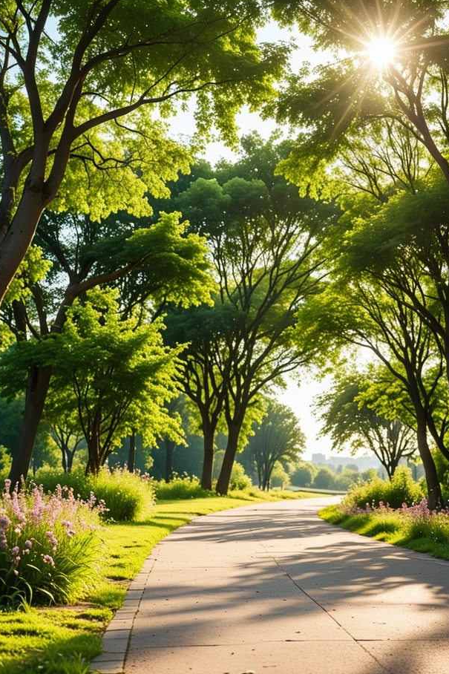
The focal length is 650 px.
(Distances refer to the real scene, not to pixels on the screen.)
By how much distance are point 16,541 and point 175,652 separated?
2.31 meters

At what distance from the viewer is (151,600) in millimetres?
6139

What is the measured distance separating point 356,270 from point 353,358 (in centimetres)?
1304

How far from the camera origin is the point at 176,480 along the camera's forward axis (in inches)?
1341

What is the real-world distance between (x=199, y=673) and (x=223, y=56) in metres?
11.3

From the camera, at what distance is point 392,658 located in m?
4.08

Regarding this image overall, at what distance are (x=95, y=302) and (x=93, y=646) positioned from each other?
16756 millimetres

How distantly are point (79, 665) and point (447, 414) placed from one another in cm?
2849

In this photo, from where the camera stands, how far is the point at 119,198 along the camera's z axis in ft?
49.3

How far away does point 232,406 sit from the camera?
1536 inches

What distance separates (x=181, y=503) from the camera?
83.8 ft

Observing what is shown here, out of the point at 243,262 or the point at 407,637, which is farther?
the point at 243,262

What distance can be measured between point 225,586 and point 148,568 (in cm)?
169

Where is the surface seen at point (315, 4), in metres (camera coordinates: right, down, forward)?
(1.75, -6.36, 12.84)

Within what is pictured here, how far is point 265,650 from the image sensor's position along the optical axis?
4.30m

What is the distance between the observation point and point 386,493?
20.9 m

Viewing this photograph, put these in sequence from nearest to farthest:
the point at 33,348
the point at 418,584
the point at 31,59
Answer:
1. the point at 418,584
2. the point at 31,59
3. the point at 33,348

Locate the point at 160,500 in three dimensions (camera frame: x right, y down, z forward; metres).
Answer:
(-2.79, 7.16, 28.31)

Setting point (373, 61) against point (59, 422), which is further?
point (59, 422)

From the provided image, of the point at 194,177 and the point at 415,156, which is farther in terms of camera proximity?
the point at 194,177

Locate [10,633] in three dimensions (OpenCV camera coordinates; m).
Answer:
(-1.48, 2.05, 4.46)

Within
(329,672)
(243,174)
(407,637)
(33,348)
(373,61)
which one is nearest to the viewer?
(329,672)

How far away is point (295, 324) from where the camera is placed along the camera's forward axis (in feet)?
91.6
